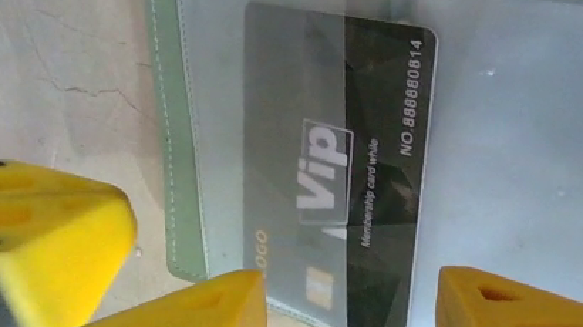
Which way is the soft sage-green folding card holder @ x=560, y=158 from the gripper, left or right?
right

How far is the dark plastic credit card @ x=347, y=172 from the end of the gripper fingers (inches)? No need to be exact.
approx. 2 inches

